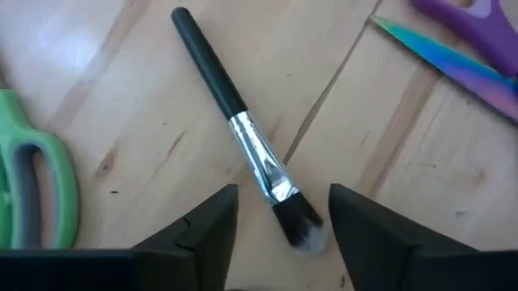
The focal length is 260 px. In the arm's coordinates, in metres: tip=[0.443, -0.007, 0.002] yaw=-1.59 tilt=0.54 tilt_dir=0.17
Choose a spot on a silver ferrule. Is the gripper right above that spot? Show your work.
Silver ferrule: pixel (273, 180)
Going straight down, the gripper lands at: (286, 193)
Error right in the image ≈ -0.005 m
Error up in the image ≈ 0.006 m
Image right, in the arm's axes = (cos(yaw), sin(yaw)) = (cos(-1.59), sin(-1.59)) = (-0.019, -1.000)
Image up, in the arm's axes = (-sin(yaw), cos(yaw)) = (1.000, -0.019)
Move = error right × image right + error up × image up = -0.005 × (-0.019, -1.000) + 0.006 × (1.000, -0.019) = (0.006, 0.005) m
New position = tip + move = (0.443, -0.007) + (0.006, 0.005) = (0.449, -0.002) m
Length of the move = √(0.006² + 0.005²) = 0.008 m
Lined up (within 0.02 m)? 0.008 < 0.02, so yes
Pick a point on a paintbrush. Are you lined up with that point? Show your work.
Paintbrush: pixel (301, 222)
Going straight down, the gripper lands at: (286, 193)
Error right in the image ≈ 0.006 m
Error up in the image ≈ -0.012 m
Image right, in the arm's axes = (cos(yaw), sin(yaw)) = (cos(-1.59), sin(-1.59)) = (-0.019, -1.000)
Image up, in the arm's axes = (-sin(yaw), cos(yaw)) = (1.000, -0.019)
Move = error right × image right + error up × image up = 0.006 × (-0.019, -1.000) + (-0.012) × (1.000, -0.019) = (-0.012, -0.006) m
New position = tip + move = (0.443, -0.007) + (-0.012, -0.006) = (0.431, -0.013) m
Length of the move = √((-0.012)² + (-0.006)²) = 0.013 m
Lined up (within 0.02 m)? 0.013 < 0.02, so yes
